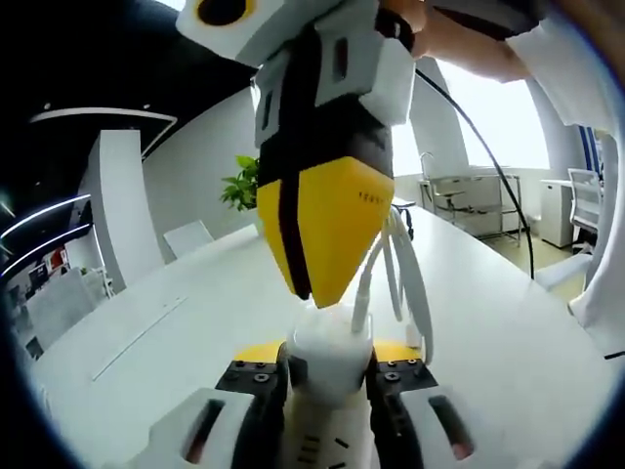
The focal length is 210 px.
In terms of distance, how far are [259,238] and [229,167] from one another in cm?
194.7

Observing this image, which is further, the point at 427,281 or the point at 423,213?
the point at 423,213

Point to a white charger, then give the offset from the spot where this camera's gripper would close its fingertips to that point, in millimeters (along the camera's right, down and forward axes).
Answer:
(330, 340), offset (6, -10, -42)

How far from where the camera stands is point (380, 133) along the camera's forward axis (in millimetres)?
59

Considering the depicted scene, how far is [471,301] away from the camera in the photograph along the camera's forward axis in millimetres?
168

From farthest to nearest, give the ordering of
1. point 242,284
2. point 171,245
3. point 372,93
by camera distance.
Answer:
point 171,245 → point 242,284 → point 372,93

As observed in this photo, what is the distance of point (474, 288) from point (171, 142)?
362.0cm

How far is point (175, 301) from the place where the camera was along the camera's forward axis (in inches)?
13.74

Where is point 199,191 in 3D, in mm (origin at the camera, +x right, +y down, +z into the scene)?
(-1662, -740, 2380)

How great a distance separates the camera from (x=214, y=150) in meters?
2.212

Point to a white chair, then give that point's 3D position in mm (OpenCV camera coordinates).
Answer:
(187, 236), at (-926, -66, 1208)

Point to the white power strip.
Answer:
[322,445]

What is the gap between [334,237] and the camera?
6.2 centimetres

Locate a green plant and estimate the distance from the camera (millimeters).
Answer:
(239,186), 774 millimeters

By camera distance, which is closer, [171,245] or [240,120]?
[171,245]

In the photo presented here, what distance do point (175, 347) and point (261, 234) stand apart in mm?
700

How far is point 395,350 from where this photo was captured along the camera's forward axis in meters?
0.088

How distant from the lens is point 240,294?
1.077 feet

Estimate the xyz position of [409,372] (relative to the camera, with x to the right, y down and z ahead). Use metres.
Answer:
(0.036, 0.052, 0.068)

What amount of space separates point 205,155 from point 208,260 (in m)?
2.315

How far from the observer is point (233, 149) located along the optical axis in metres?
2.182
